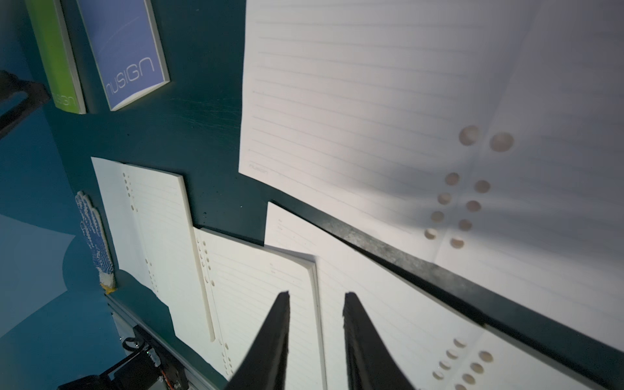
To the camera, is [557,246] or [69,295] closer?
[557,246]

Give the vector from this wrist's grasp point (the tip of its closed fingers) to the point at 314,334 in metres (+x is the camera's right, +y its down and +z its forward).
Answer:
(0.003, 0.062, 0.085)

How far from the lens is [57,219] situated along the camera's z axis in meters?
0.539

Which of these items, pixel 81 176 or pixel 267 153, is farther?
pixel 81 176

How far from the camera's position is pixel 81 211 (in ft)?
1.660

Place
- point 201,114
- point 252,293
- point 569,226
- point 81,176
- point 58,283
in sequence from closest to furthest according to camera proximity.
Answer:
point 569,226
point 201,114
point 252,293
point 81,176
point 58,283

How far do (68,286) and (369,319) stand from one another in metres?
0.839

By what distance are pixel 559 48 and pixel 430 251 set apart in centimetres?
9.1

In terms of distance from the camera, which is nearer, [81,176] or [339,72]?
[339,72]

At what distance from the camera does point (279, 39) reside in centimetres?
13.4

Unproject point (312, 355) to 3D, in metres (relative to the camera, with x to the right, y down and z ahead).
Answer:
(0.002, 0.136, 0.190)

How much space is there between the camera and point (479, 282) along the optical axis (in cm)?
10.9

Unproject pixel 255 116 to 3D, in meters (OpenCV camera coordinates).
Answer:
(-0.040, -0.048, 0.159)

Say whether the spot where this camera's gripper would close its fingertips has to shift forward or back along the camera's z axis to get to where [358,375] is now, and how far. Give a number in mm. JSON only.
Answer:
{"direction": "back", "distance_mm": 26}

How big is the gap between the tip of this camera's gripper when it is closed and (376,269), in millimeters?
59

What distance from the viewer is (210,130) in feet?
0.630

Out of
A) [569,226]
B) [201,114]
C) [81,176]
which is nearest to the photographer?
[569,226]

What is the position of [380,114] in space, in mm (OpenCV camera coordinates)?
(37, -36, 114)

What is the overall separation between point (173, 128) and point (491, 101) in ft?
0.830

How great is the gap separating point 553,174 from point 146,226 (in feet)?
1.350

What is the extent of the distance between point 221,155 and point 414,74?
15.8 centimetres

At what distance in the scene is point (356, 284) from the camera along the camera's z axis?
0.149 m

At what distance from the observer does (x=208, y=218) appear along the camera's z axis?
9.13 inches

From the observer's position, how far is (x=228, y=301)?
0.801ft

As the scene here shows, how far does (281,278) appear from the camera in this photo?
0.604 feet

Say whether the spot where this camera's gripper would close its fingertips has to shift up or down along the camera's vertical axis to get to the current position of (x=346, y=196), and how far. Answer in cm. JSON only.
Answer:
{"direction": "up", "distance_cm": 4.6}

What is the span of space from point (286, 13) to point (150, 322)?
1.877 feet
